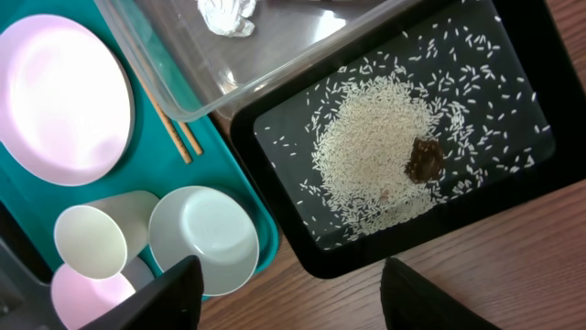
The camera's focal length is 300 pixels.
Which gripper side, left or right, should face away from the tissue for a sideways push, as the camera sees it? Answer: right
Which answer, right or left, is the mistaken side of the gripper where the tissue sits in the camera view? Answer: right
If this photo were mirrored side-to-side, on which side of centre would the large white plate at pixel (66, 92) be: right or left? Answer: right
